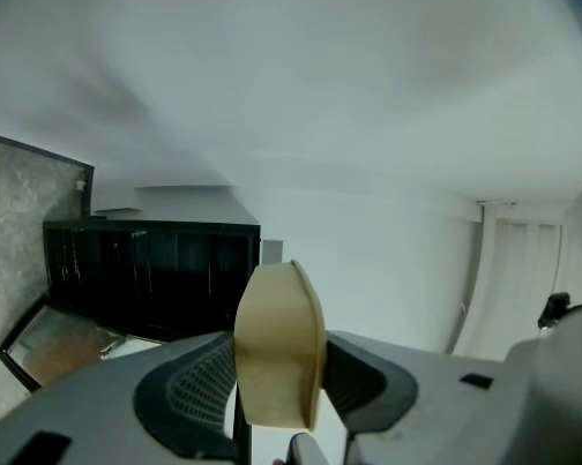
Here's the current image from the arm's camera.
The estimated depth of the point at (140, 157) from the camera is 65.0cm.
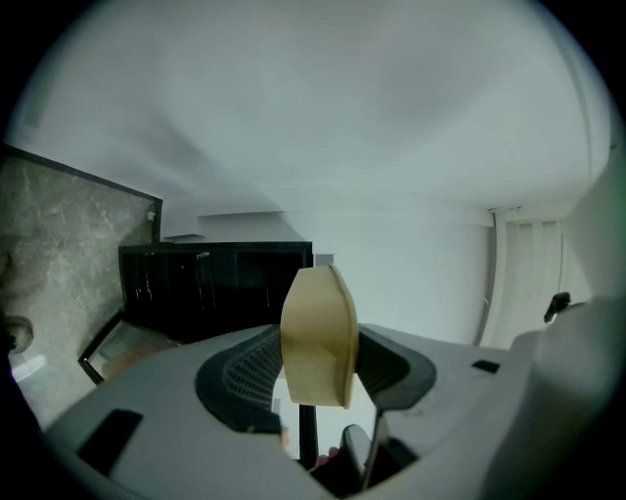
The estimated depth of the point at (325, 118) from the camera is 30.8cm.
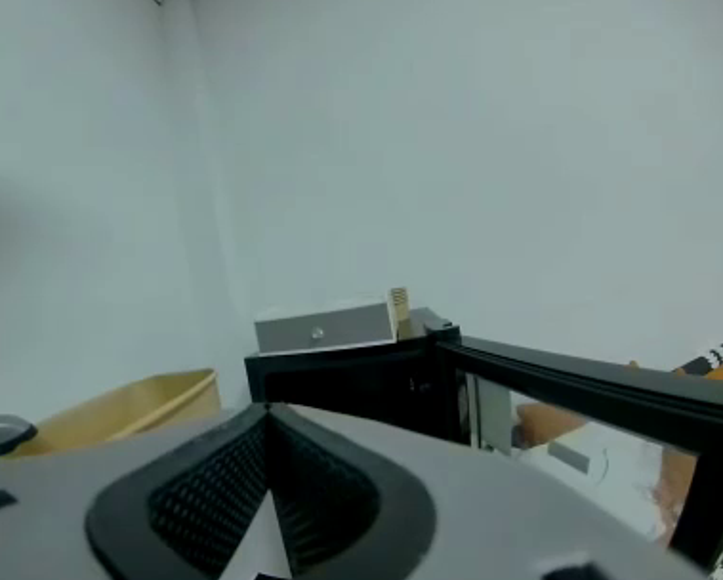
The estimated depth of the point at (161, 271) from the camera is 68.1cm.
